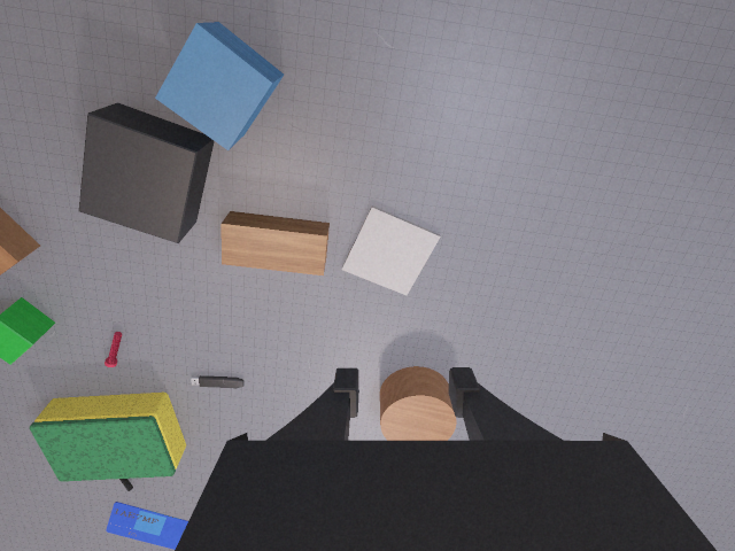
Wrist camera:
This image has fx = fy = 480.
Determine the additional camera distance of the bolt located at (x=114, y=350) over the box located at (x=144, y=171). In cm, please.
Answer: By about 10.3 centimetres.
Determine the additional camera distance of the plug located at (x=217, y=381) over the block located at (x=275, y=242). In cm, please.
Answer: By about 8.2 centimetres.
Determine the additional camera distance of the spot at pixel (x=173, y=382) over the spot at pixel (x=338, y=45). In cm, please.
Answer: By about 12.7 centimetres.
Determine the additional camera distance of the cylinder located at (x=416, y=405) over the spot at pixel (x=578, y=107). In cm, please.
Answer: By about 7.4 centimetres.
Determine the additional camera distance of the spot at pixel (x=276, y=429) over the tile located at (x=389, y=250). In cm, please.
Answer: By about 9.2 centimetres.
